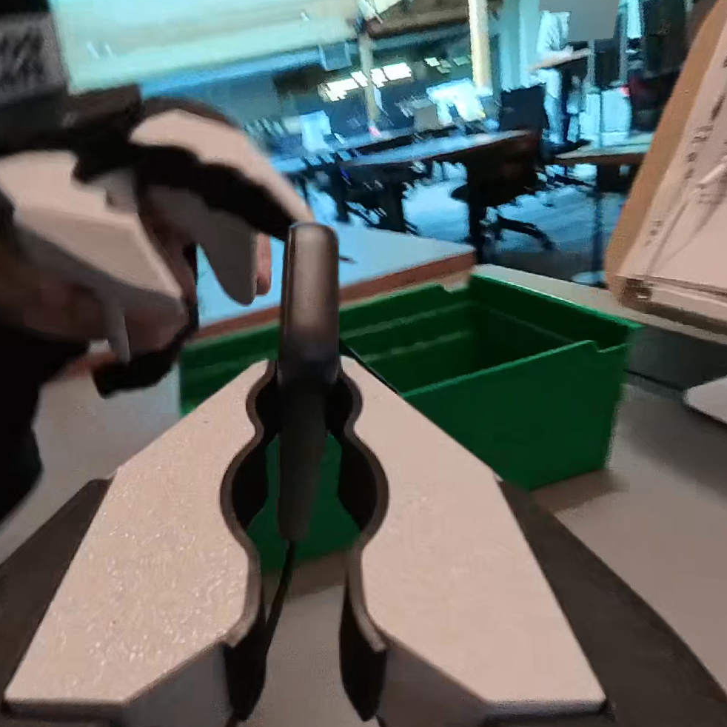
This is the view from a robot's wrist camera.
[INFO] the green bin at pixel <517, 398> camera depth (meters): 0.37
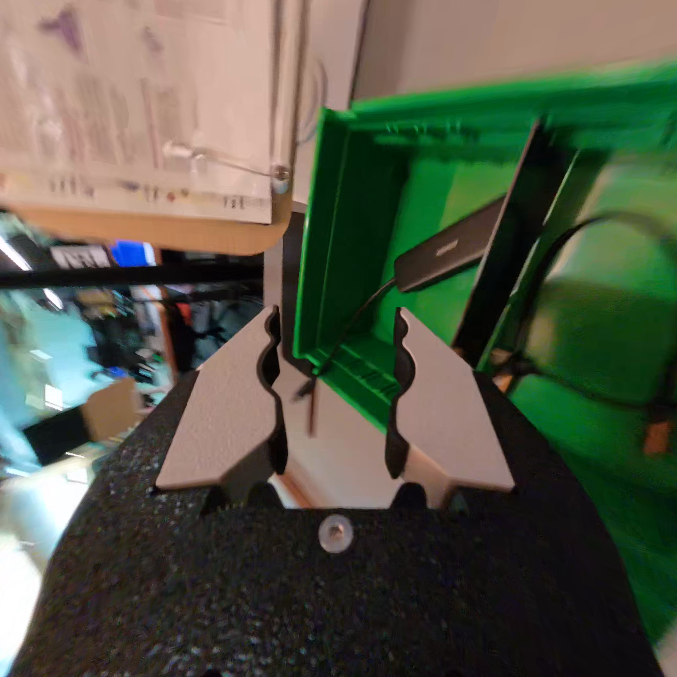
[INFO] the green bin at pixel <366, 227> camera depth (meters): 0.28
